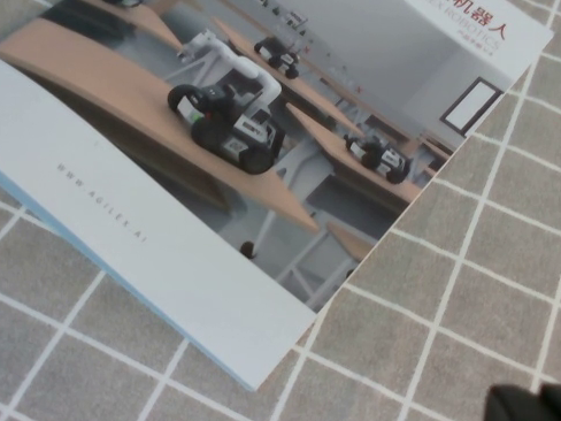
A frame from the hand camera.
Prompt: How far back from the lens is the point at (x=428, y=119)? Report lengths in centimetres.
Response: 38.1 centimetres

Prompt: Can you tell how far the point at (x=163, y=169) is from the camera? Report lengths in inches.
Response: 13.0 inches

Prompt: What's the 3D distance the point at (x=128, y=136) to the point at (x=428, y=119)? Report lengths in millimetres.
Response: 160 millimetres

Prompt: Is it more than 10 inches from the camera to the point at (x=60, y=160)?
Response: yes

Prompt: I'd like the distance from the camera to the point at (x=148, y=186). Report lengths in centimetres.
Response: 32.5 centimetres

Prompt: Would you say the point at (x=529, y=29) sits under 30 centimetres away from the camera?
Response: no

